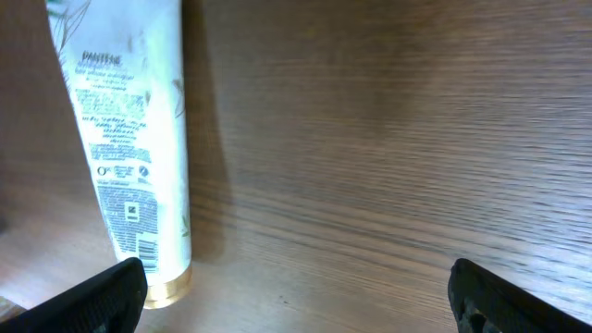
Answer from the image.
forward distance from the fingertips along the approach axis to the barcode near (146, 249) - 3 in
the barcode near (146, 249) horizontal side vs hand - left
